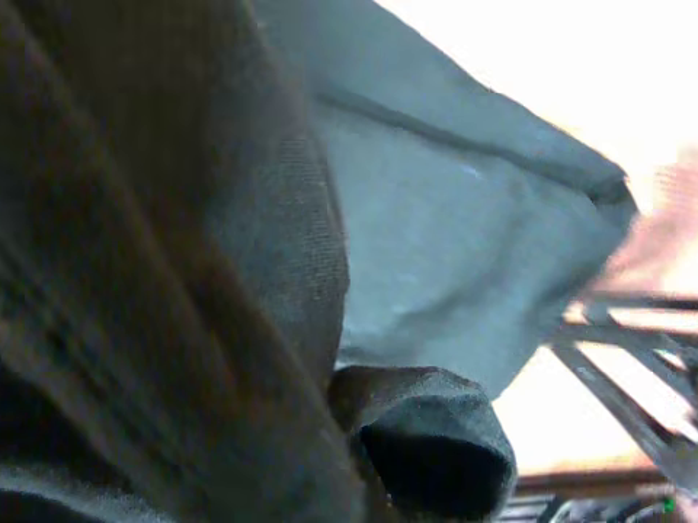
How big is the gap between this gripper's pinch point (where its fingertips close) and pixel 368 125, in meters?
0.159

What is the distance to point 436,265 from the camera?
24.0 cm

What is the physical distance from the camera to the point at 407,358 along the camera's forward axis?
27.7 centimetres

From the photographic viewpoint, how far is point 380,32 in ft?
0.655

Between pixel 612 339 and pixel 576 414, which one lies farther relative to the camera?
pixel 576 414

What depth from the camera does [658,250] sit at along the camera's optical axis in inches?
12.38

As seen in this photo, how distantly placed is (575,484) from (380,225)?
1.132ft

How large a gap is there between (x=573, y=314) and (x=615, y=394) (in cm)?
10.7

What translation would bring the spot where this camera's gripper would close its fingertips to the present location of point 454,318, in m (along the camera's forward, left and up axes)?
(0.163, -0.065, 0.003)

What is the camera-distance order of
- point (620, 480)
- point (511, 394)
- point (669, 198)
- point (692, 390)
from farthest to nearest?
point (620, 480)
point (511, 394)
point (669, 198)
point (692, 390)

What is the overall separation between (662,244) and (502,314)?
131 mm

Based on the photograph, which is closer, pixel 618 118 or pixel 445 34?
pixel 445 34

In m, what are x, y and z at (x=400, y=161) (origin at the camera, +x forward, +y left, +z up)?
(0.226, -0.024, 0.047)

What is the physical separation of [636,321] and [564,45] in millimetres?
192

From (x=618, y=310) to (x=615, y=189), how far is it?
82mm

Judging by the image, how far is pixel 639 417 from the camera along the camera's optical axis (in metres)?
0.209

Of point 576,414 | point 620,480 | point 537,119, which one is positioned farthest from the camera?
point 620,480

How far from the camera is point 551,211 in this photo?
0.768 feet

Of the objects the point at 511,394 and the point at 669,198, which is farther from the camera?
the point at 511,394

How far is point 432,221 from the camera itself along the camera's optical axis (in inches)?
9.08

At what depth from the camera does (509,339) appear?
0.278 meters

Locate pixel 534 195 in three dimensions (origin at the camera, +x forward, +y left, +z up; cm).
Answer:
(22.6, -8.5, 3.0)

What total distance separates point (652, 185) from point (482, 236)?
0.126 metres

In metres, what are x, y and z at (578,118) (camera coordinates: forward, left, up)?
(0.247, -0.114, 0.072)

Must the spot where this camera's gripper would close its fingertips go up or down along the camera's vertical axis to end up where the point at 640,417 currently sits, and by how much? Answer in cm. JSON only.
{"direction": "down", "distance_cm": 3.2}

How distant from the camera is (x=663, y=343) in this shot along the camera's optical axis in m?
0.202
